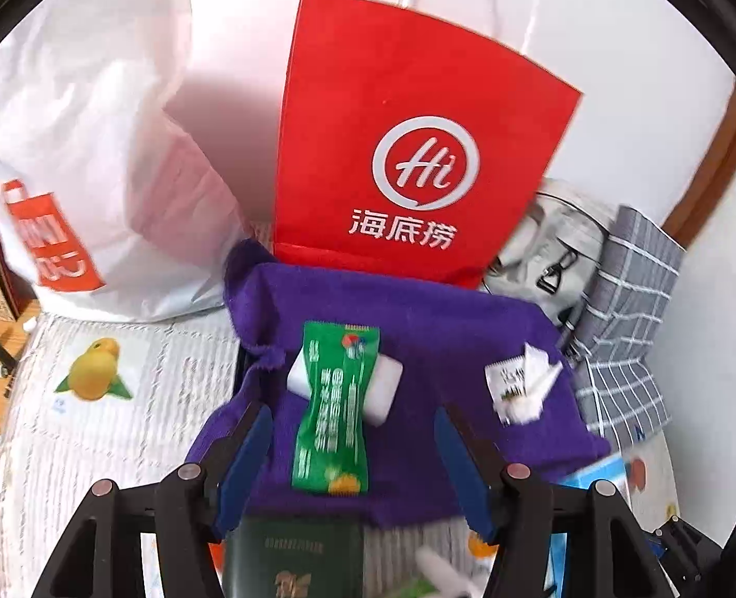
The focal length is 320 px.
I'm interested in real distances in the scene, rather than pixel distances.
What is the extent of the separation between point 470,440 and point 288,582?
0.13 meters

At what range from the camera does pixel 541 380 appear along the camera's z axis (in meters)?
0.28

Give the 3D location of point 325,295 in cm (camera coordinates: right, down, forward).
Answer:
(-3.9, -0.3, 29.7)

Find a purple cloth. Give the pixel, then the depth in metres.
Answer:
(411, 330), 0.315 metres

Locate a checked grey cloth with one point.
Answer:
(628, 304)

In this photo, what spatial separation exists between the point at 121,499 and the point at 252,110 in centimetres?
33.8

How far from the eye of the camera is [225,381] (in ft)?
0.78

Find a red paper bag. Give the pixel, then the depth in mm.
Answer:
(411, 138), 213 mm

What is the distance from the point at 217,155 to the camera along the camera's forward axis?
0.30 meters

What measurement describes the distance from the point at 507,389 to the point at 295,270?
0.24 m

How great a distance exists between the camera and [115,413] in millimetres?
186

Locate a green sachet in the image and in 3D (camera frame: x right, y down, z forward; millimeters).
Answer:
[333, 408], at (-24, 76, 214)

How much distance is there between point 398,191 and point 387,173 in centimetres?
1.9

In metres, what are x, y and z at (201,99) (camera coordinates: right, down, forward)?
(-0.168, -0.214, 0.252)

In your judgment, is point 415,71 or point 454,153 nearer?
point 415,71

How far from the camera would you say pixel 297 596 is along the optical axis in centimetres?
10.7

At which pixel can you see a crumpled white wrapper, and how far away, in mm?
[520, 382], 295 mm

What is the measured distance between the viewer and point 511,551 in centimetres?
4.5

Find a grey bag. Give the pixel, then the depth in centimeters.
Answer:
[556, 242], 32.3 centimeters

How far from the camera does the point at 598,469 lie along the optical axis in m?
0.20

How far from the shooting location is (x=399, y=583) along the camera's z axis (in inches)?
6.31

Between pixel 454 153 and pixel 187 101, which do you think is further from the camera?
pixel 187 101

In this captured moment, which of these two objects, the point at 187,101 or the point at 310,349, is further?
the point at 187,101
